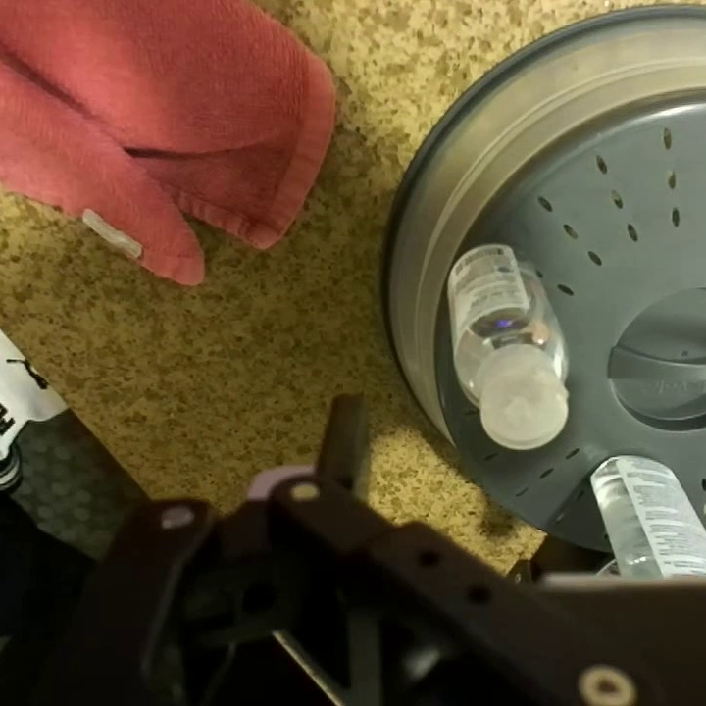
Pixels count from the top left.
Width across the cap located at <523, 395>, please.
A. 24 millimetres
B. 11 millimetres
A

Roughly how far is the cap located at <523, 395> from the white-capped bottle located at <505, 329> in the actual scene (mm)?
26 millimetres.

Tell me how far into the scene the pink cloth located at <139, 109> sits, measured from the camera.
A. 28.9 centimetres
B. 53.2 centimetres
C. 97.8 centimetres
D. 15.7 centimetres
A

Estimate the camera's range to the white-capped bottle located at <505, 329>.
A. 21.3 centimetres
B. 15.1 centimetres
A

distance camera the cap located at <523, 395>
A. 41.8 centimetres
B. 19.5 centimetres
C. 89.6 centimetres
B

